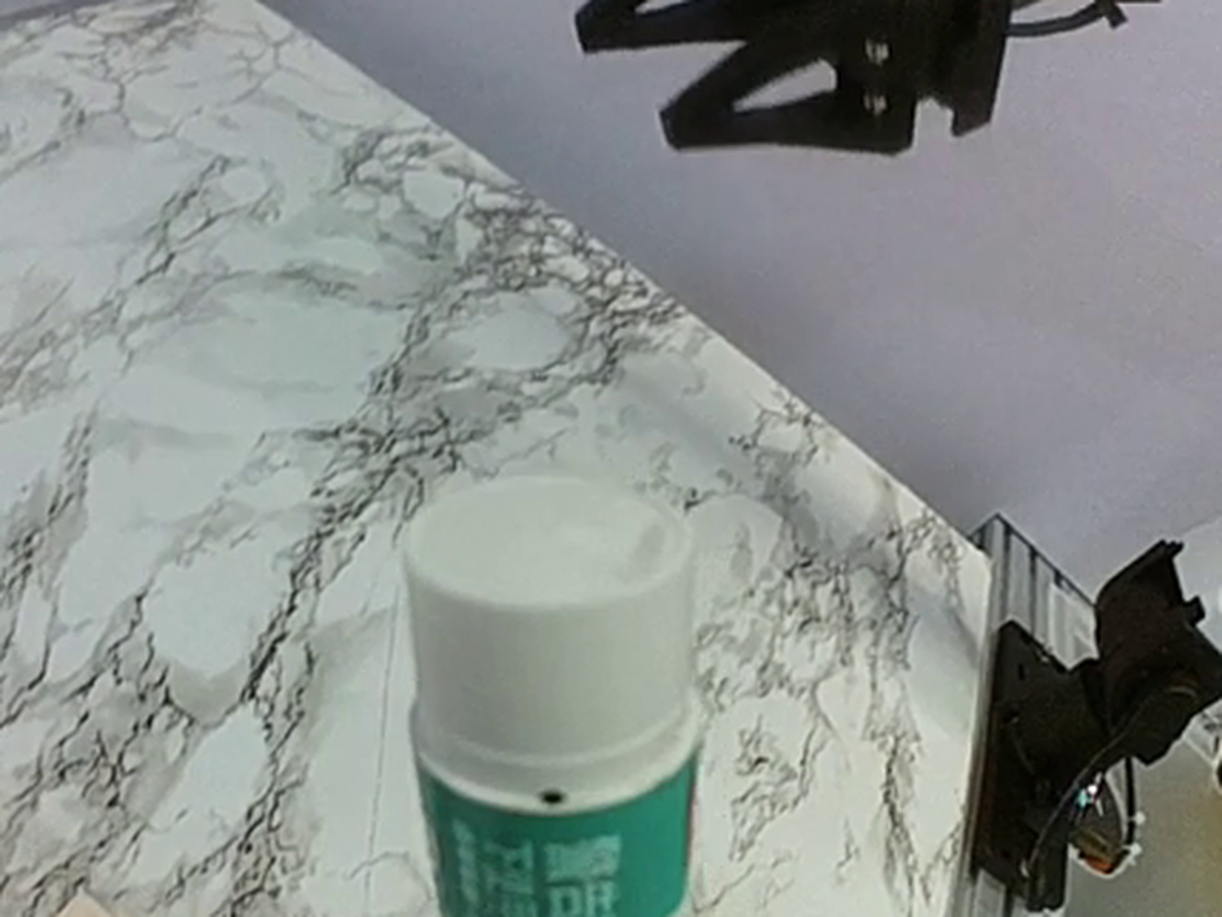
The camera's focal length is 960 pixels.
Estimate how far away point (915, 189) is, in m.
0.59
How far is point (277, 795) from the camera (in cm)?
29.4
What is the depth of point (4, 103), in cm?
43.1
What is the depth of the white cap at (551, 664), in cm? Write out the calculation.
Actual size ≈ 1.9 cm
Opposite edges: (545, 479), (557, 806)
Apparent size = √((557 - 545)² + (806 - 479)²) = 327 px
Distance from the camera = focal length · actual size / apparent size = 960 · 1.9 / 327 = 5.6 cm
